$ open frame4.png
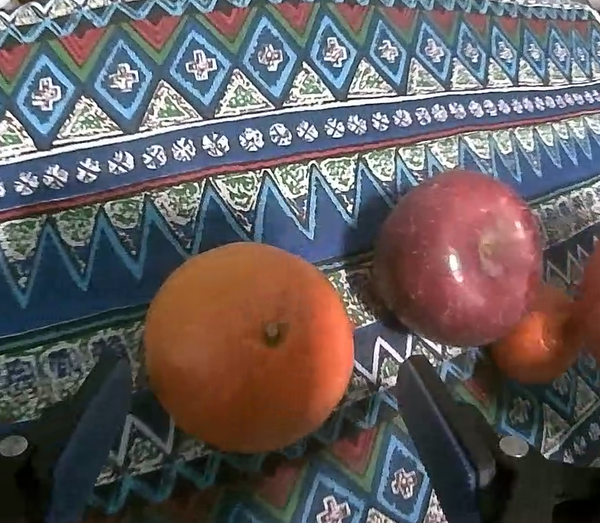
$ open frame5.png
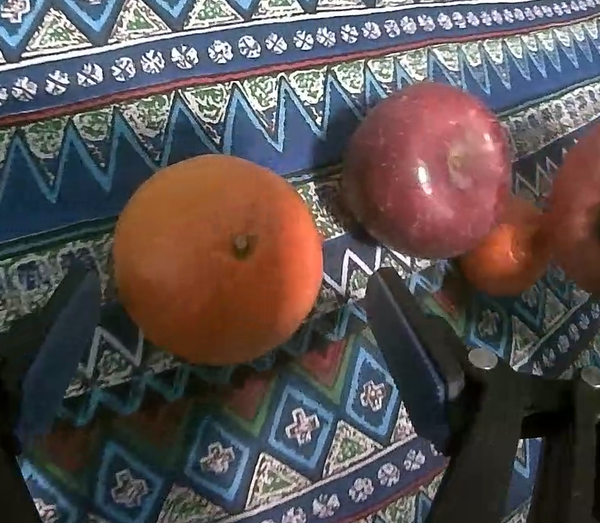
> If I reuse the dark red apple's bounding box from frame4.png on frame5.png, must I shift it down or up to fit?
up
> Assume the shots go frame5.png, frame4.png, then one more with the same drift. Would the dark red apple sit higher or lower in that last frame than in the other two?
lower
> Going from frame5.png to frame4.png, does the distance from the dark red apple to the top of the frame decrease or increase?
increase
